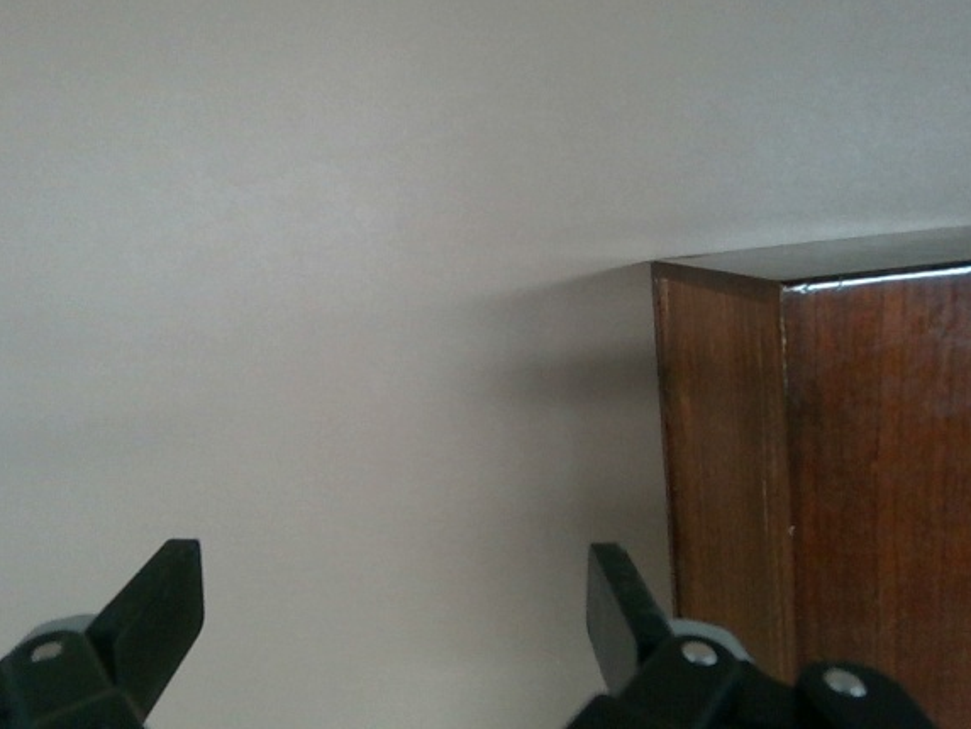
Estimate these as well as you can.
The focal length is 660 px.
<question>If the gripper were to line up with the box near (810, 458), would it shift left or right?
A) left
B) right</question>
<answer>B</answer>
<question>fingertips to the box near (810, 458), forward component along the gripper's axis only?
A) 6 centimeters
B) 19 centimeters
C) 13 centimeters
D) 8 centimeters</question>
<answer>C</answer>
